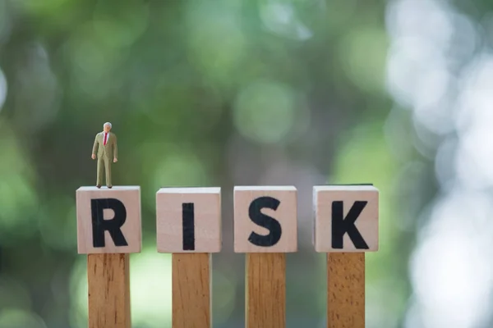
[request] Tell me how wide the miniature businessman figure is. (in mm)
[reply] Around 8 millimeters.
[request] Work out how long the miniature businessman figure is. (in mm)
[reply] Around 20 millimeters.
[request] Report the depth value at the letter k block at 346,218. (in mm)
[reply] Around 246 millimeters.
[request] From the camera, how far is the wooden post at 191,290? (in mm)
[reply] Around 251 millimeters.
[request] How wide is the letter k block at 346,218, for grasping purposes? (in mm)
[reply] Around 20 millimeters.
[request] Set the gripper width for the wooden post at 191,290: how wide is it? (in mm)
[reply] Around 11 millimeters.
